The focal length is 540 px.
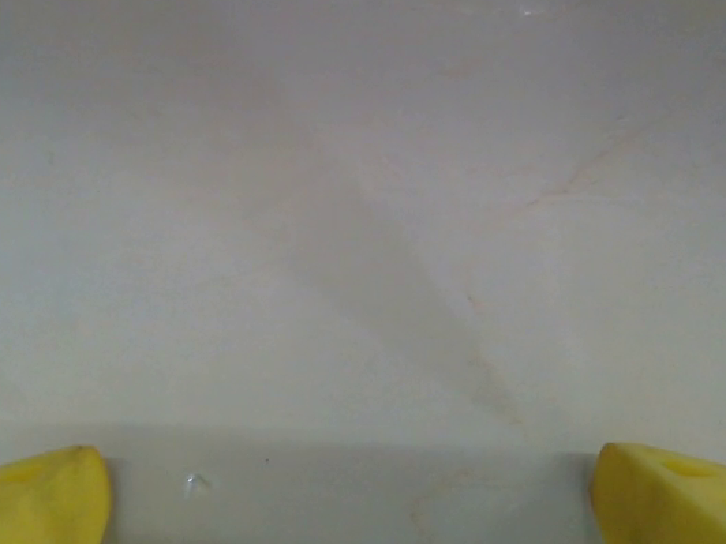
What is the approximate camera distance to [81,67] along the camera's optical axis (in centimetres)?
9.5

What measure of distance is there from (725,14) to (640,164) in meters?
0.031

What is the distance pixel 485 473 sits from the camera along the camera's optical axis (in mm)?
98

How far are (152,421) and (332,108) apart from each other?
0.066 meters

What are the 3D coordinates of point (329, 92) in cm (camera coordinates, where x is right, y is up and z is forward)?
(-0.6, 3.2, 9.7)

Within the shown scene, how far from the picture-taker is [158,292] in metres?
0.096

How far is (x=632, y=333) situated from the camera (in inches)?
3.87

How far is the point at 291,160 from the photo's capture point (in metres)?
0.096

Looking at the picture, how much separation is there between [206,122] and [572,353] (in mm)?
78

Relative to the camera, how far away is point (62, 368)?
9.6 centimetres

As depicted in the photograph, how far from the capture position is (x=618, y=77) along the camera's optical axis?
0.098 meters

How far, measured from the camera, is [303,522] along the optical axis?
97 millimetres

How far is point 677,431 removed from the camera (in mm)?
99

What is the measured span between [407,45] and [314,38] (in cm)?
1.7

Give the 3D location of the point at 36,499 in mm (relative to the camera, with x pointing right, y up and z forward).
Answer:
(-46, -32, 73)

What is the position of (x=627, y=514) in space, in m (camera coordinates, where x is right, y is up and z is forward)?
(0.042, -0.038, 0.085)

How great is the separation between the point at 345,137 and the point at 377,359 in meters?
0.040

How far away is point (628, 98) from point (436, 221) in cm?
4.1
